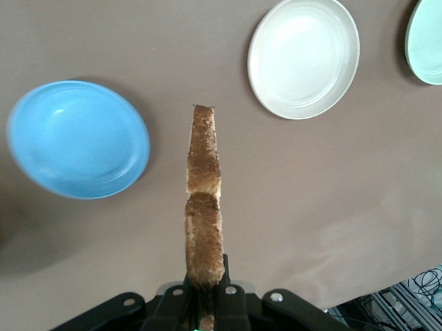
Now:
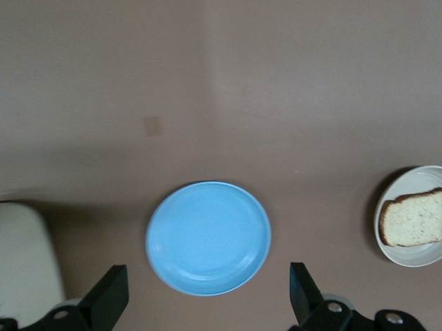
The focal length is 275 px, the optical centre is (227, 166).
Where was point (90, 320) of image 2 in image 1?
on the gripper
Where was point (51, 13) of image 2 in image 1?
out of view
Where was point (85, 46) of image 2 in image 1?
out of view
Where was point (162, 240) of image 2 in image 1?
[39, 156]
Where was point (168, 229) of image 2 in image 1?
[40, 144]
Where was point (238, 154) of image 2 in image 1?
[76, 44]
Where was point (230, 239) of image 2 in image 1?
[110, 138]
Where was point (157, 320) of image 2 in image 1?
[79, 227]
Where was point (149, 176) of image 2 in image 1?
out of view
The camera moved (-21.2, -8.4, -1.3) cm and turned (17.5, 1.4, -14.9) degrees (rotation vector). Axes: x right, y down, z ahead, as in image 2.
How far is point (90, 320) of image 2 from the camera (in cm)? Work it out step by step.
Match in image 1: it moves with the camera, so can't triangulate
Estimated depth ~ 11.1 cm
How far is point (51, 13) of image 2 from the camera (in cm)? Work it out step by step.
Match in image 1: out of view, so can't triangulate
Estimated depth ~ 37.2 cm
